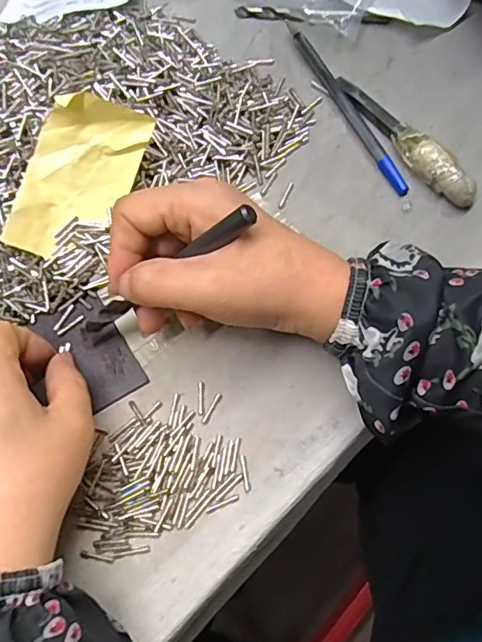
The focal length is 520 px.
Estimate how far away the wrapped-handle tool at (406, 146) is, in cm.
30.5
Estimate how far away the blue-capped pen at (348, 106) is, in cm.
31.8
